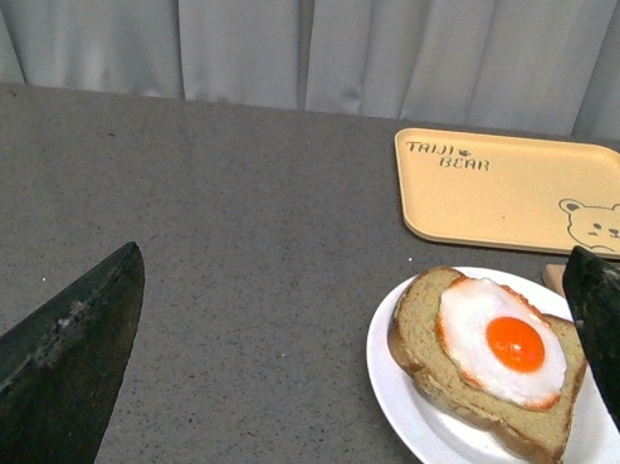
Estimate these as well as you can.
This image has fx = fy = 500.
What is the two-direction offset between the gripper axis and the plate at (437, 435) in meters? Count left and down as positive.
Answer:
[-0.079, 0.252]
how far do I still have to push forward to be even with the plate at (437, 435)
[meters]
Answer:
0.119
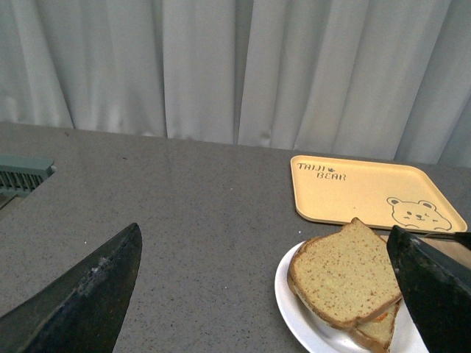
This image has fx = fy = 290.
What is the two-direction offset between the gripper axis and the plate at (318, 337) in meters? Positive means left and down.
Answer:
[-0.082, 0.246]
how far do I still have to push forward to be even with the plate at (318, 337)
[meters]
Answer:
0.114
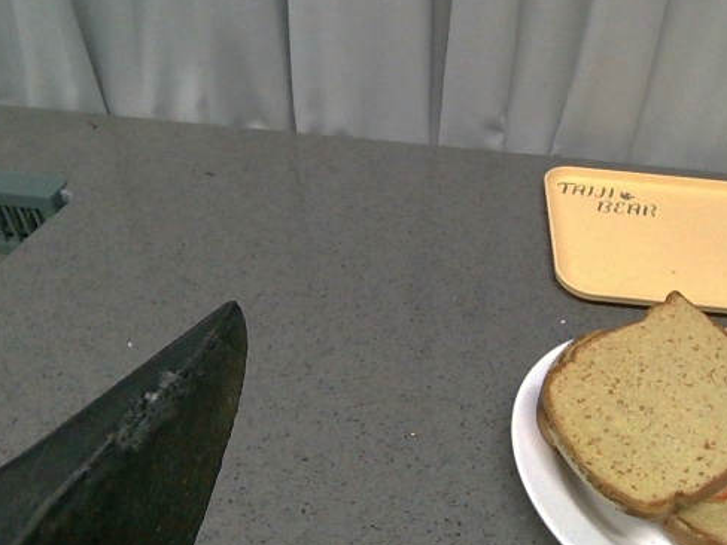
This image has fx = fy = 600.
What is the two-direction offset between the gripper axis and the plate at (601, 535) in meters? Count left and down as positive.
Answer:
[-0.081, 0.249]
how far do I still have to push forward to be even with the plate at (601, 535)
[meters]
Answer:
0.115
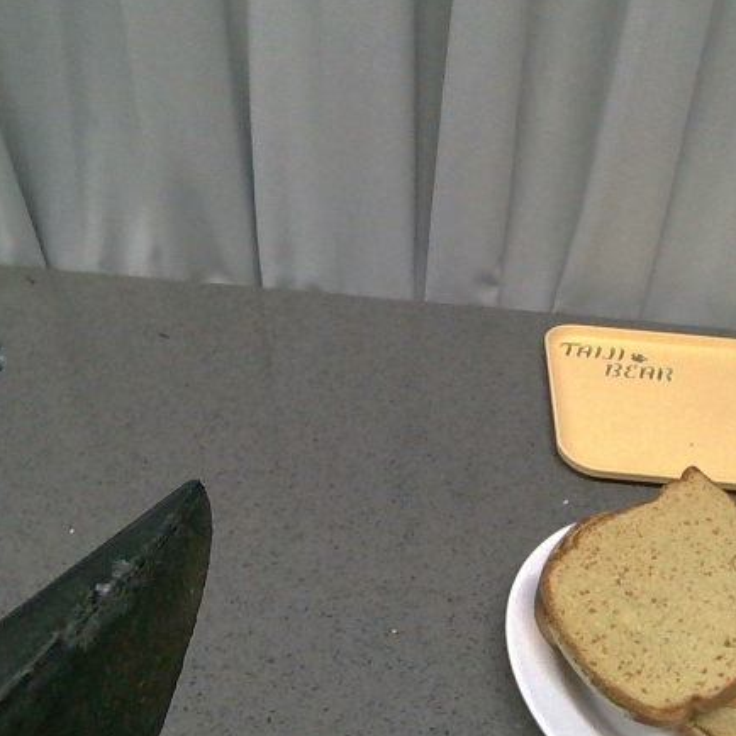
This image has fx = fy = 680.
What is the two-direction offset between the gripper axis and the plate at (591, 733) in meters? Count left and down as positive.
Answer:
[-0.070, 0.245]
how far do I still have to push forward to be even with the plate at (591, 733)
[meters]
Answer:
0.120
